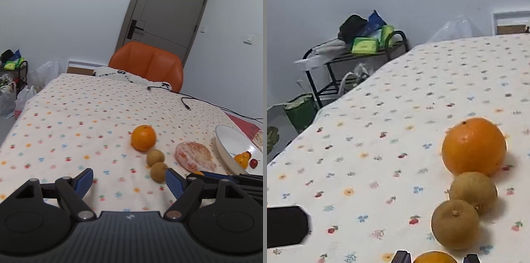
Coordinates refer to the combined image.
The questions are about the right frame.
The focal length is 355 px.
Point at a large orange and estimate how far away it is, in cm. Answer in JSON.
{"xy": [473, 146], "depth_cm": 22.1}
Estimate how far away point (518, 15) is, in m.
1.580
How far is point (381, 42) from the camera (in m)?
1.752
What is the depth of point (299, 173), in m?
0.300
